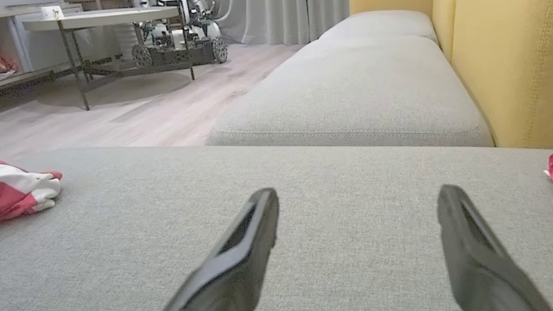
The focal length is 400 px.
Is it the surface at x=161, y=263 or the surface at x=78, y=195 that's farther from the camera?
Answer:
the surface at x=78, y=195
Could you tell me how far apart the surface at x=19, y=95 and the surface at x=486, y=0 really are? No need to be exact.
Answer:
about 290 centimetres
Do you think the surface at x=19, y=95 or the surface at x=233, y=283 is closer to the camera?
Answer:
the surface at x=233, y=283
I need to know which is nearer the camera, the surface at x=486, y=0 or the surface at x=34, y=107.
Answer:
the surface at x=486, y=0
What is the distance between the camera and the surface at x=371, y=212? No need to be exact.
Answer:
about 37 centimetres
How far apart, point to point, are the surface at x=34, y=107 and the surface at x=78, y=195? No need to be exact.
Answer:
about 238 centimetres
